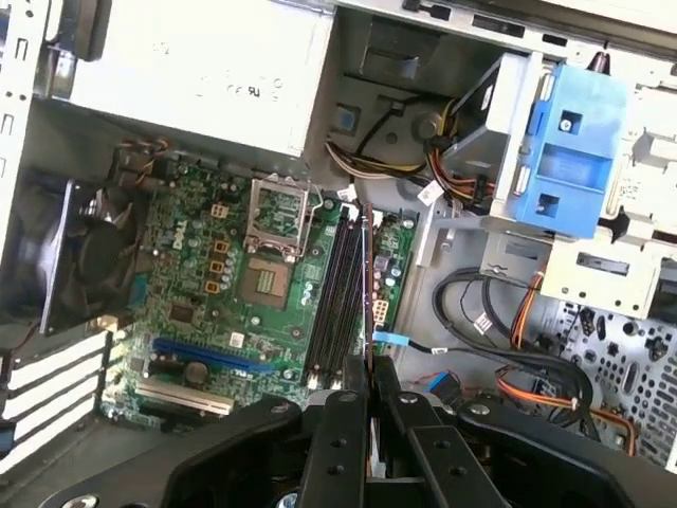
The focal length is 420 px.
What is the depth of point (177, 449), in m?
0.090
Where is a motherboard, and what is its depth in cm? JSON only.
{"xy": [248, 296], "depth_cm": 37.1}
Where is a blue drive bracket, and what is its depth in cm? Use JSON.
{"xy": [574, 131], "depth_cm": 21.2}
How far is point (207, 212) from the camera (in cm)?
36.3
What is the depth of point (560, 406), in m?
0.316
